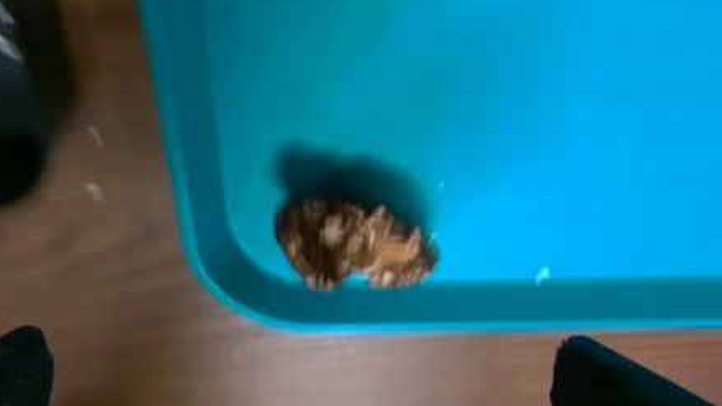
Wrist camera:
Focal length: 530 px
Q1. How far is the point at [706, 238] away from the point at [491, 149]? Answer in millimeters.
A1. ~101 mm

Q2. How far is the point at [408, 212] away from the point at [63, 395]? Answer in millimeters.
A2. ~201 mm

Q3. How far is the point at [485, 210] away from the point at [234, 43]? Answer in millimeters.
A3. ~114 mm

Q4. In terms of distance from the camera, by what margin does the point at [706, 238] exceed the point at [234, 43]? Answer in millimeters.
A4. 61 mm.

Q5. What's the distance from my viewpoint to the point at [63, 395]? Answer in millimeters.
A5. Estimated at 261 mm.

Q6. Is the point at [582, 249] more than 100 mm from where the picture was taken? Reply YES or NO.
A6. YES

